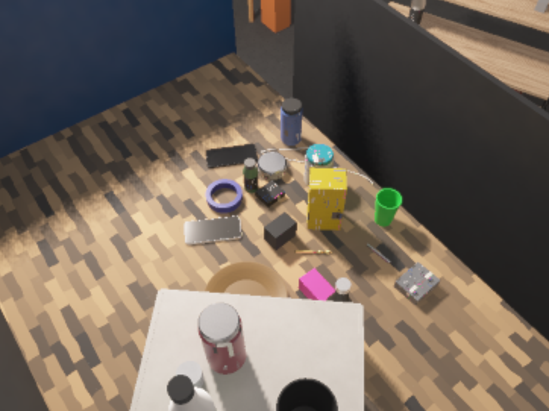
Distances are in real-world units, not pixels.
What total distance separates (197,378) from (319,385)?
19.1 cm

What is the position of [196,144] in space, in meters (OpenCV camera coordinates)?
(-0.238, -0.183, 1.614)

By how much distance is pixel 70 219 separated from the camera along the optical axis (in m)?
1.45

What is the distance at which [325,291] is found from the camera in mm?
1247

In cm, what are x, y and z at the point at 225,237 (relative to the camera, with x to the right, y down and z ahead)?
(-13.1, 8.6, 139.6)

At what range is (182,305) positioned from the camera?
905 millimetres

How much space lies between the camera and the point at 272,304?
90.6cm

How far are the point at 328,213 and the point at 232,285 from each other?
308mm

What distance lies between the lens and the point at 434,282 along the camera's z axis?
1.28 m

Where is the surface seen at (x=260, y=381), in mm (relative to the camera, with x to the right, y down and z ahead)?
(-23, 281, 822)

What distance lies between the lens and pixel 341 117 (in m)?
2.03

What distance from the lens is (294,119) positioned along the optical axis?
4.974ft

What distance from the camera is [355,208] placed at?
1460 millimetres

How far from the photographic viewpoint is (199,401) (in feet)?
2.06
